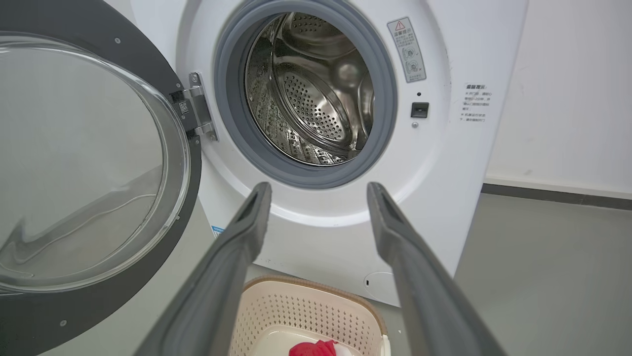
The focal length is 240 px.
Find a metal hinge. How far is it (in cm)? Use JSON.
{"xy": [187, 99], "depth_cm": 47.2}
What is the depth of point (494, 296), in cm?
59.5
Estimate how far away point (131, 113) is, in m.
0.41
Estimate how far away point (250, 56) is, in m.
0.49
